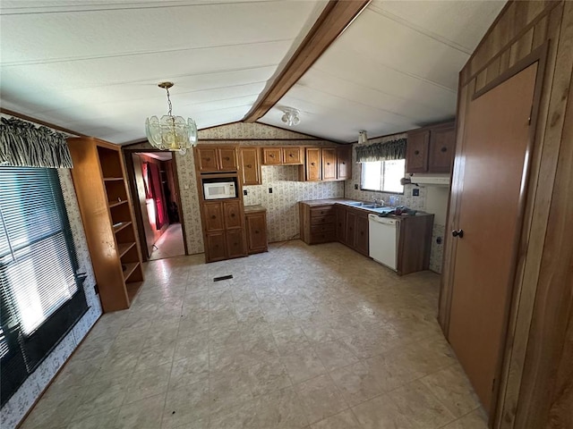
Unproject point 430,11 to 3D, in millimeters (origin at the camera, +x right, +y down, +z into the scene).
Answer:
(809, -1147, 1315)

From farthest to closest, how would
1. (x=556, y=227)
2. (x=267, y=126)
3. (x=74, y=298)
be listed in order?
(x=267, y=126)
(x=74, y=298)
(x=556, y=227)

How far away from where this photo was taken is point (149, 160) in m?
5.93

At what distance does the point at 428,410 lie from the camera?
1495 millimetres

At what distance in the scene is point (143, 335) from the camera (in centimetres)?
232

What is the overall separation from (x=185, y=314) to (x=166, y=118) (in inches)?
81.6

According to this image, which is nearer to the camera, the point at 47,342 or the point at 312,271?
the point at 47,342

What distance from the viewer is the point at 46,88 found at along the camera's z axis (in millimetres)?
1536

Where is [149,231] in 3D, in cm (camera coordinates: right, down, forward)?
(-284, 34, 483)

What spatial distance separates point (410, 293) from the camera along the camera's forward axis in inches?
112

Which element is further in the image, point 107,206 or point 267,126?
point 267,126

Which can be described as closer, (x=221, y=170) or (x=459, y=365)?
(x=459, y=365)

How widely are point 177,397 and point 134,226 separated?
96.3 inches

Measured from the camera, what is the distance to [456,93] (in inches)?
88.1

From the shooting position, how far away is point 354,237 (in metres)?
4.28

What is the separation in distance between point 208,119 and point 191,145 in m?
1.73

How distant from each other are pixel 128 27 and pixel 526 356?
249cm

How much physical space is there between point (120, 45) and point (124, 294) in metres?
2.59

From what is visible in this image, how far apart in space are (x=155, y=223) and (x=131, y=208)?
9.31 ft

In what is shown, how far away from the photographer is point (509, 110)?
127 cm

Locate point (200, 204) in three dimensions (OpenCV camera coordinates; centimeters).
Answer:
(-142, -17, 388)

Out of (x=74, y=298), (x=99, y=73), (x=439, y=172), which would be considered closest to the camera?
(x=99, y=73)

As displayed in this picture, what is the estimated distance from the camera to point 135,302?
115 inches
